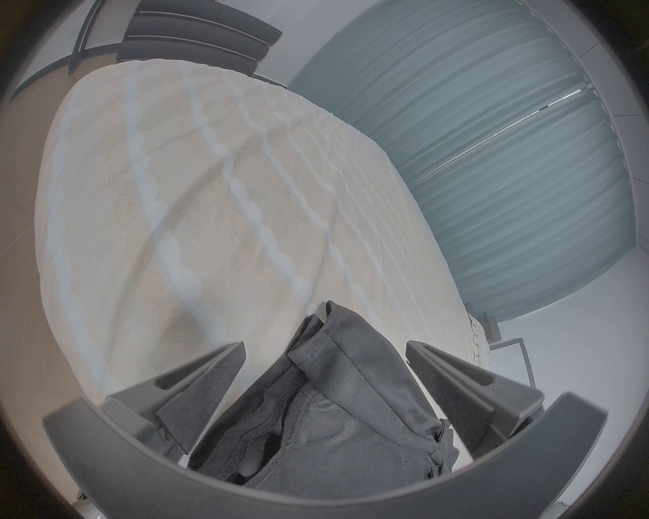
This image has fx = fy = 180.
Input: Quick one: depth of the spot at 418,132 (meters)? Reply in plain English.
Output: Measured from the camera, the spot at 418,132 is 1.123 meters away.
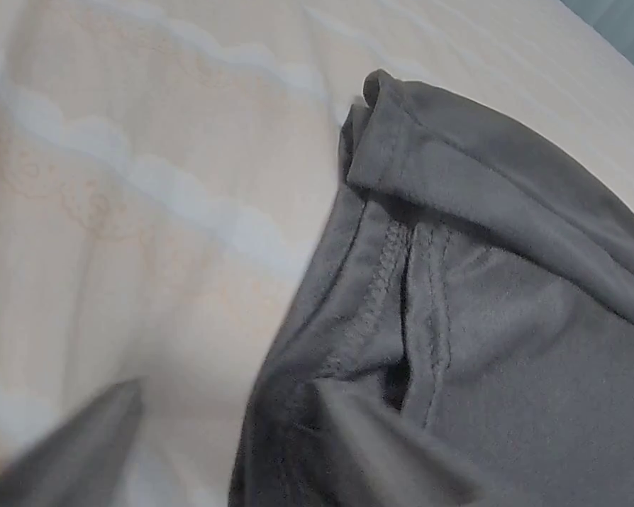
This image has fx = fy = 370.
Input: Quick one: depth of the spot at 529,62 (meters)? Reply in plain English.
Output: Measured from the camera, the spot at 529,62 is 0.332 meters away.
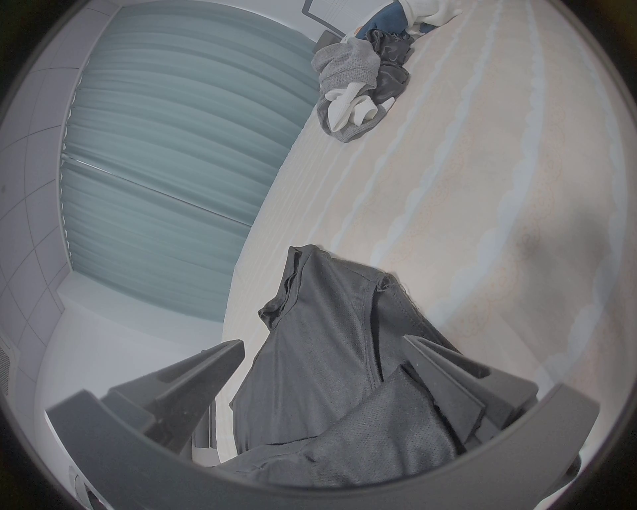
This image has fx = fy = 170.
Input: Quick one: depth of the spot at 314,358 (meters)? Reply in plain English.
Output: Measured from the camera, the spot at 314,358 is 0.180 meters away.
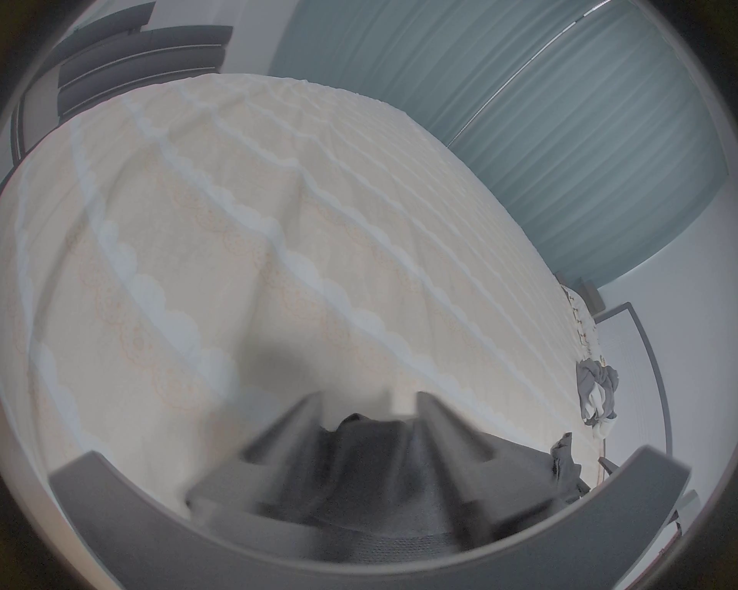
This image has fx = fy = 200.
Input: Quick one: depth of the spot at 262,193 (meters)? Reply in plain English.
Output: Measured from the camera, the spot at 262,193 is 0.133 meters away.
